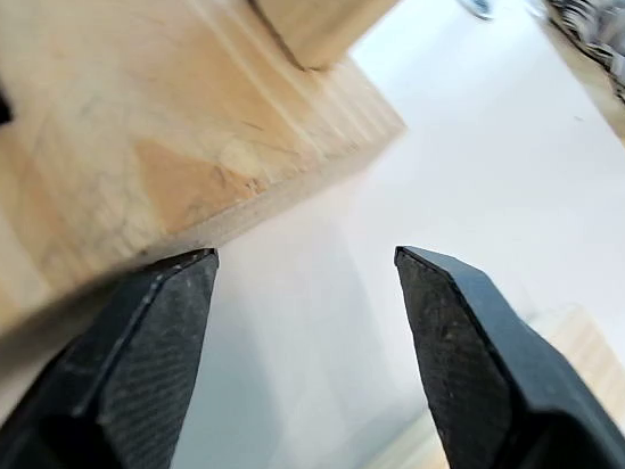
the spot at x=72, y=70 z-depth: 3.2 inches
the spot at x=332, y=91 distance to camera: 5.3 inches
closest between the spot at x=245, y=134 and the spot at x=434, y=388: The spot at x=434, y=388
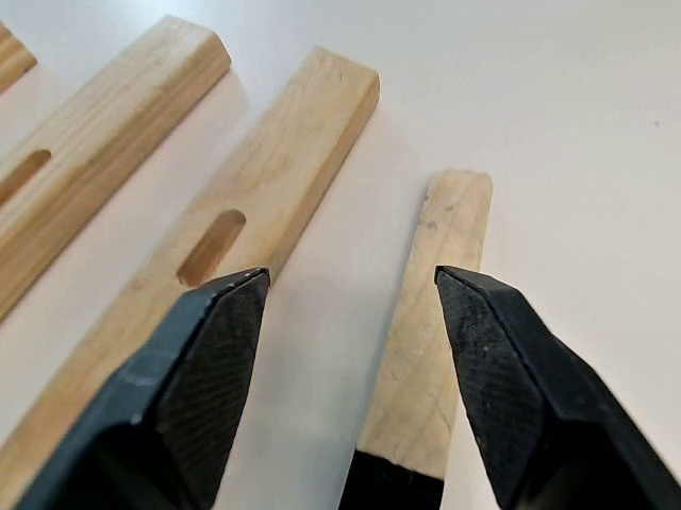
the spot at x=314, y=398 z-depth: 4.5 inches
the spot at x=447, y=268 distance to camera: 3.8 inches
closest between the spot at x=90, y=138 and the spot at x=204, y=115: The spot at x=90, y=138
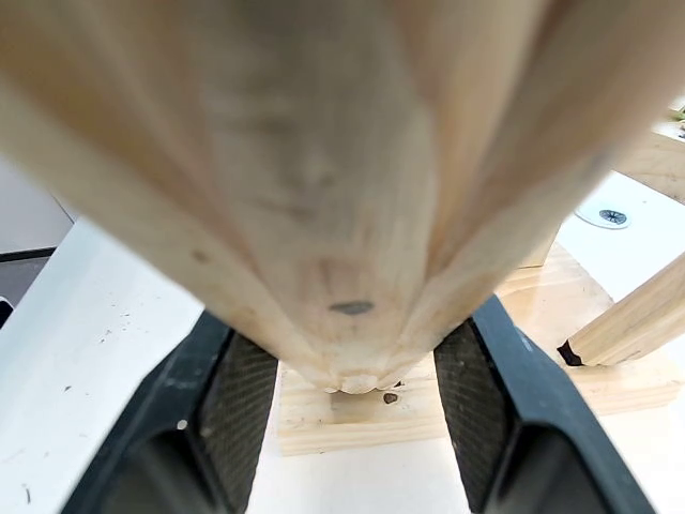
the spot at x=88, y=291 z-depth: 11.0 inches
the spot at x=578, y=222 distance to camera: 14.1 inches
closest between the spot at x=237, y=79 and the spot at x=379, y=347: The spot at x=237, y=79
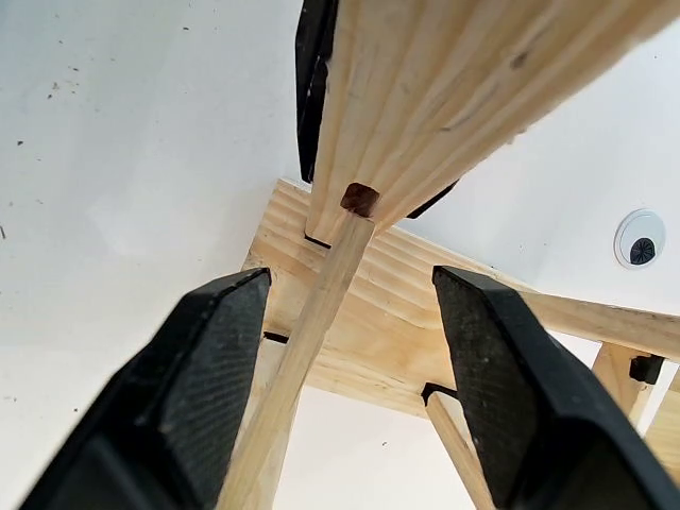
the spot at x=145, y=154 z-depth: 8.5 inches
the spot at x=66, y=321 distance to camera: 8.9 inches
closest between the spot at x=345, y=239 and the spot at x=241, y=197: The spot at x=345, y=239
